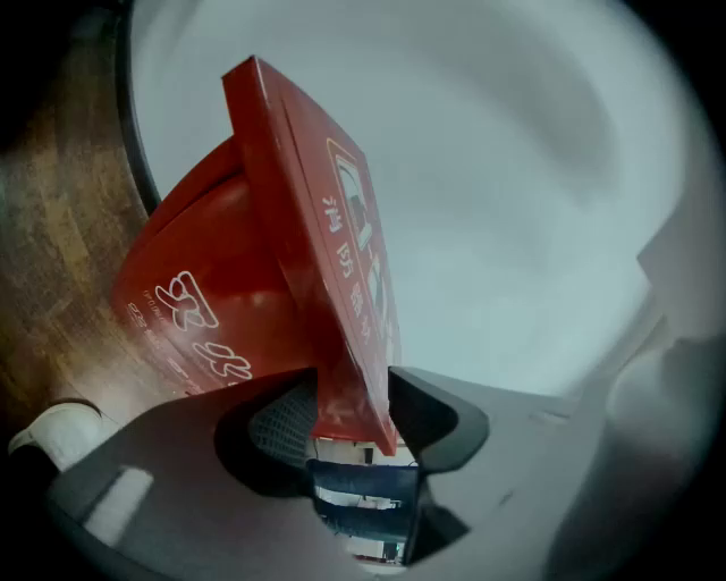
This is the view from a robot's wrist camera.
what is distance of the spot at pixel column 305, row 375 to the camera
around 10.2 cm
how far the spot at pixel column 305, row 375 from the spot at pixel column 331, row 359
around 2.1 cm
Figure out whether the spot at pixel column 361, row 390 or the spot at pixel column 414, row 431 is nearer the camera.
the spot at pixel column 414, row 431
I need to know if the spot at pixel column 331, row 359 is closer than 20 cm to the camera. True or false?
true
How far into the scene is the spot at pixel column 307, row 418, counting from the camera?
around 10.3 cm
